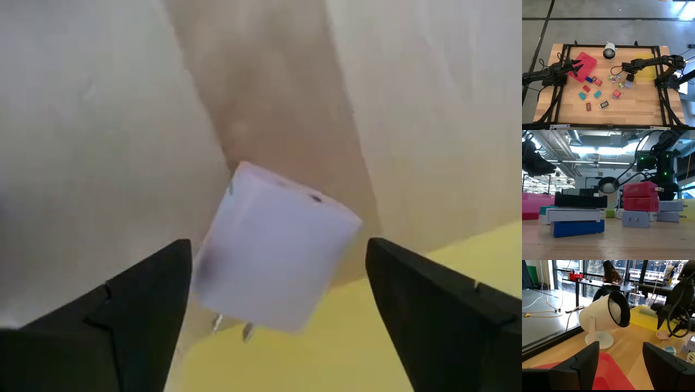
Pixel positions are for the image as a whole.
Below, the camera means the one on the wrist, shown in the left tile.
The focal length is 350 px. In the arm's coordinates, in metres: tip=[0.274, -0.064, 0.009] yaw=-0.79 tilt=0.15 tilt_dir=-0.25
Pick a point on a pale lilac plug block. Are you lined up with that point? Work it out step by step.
Pale lilac plug block: at (275, 250)
Going straight down, the gripper lands at: (287, 255)
Offset right in the image ≈ -0.005 m
Offset up in the image ≈ 0.005 m
Image right, in the arm's axes = (cos(yaw), sin(yaw)) = (cos(-0.79), sin(-0.79)) = (0.704, -0.710)
Image up, in the arm's axes = (-sin(yaw), cos(yaw)) = (0.710, 0.704)
Move = offset right * image right + offset up * image up = -0.005 * (0.704, -0.710) + 0.005 * (0.710, 0.704) = (0.000, 0.007) m
Target = tip + move = (0.274, -0.064) + (0.000, 0.007) = (0.274, -0.057) m
Length of the move = sqrt(0.000^2 + 0.007^2) = 0.007 m
Lined up (within 0.02 m)? 0.007 < 0.02, so yes
